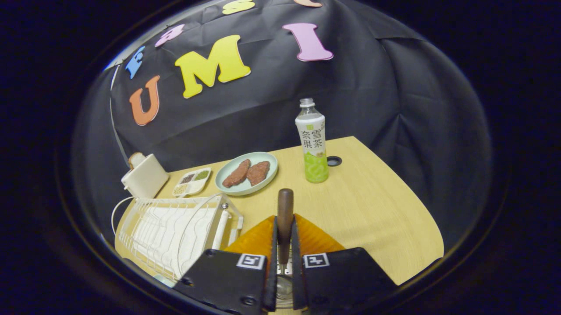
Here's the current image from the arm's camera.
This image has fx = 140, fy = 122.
depth reading for the desk seen at column 372, row 205: 232 millimetres
depth reading for the bottle seen at column 313, row 142: 260 millimetres
the plate seen at column 246, row 173 or the spoon seen at column 285, row 218 farther away: The plate
the spot at pixel column 175, row 169 z-depth: 667 millimetres
